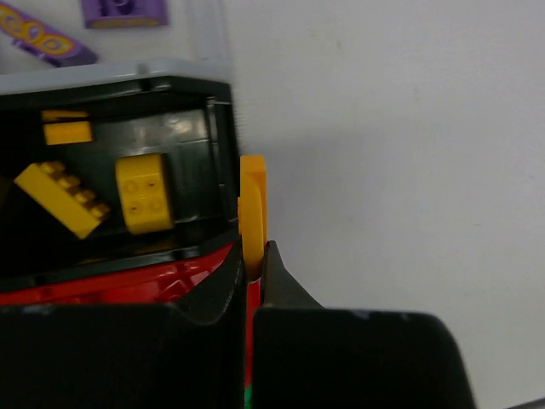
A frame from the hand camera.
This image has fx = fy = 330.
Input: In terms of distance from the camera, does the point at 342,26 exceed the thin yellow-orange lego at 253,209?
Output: Yes.
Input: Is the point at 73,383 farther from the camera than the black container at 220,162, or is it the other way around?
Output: The black container at 220,162.
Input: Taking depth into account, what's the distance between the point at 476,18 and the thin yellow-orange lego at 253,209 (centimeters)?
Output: About 32.9 cm.
